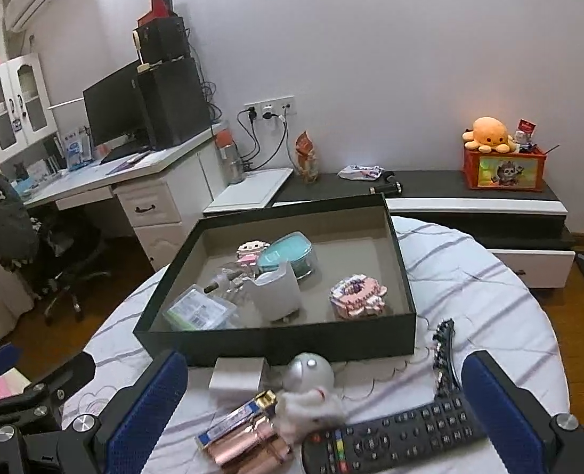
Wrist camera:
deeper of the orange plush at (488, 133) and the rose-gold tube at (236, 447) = the orange plush
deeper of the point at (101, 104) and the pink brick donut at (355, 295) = the point at (101, 104)
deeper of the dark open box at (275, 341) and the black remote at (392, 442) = the dark open box
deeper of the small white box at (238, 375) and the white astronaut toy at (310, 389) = the small white box
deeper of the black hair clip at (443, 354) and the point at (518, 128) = the point at (518, 128)
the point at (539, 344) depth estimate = 0.24 m
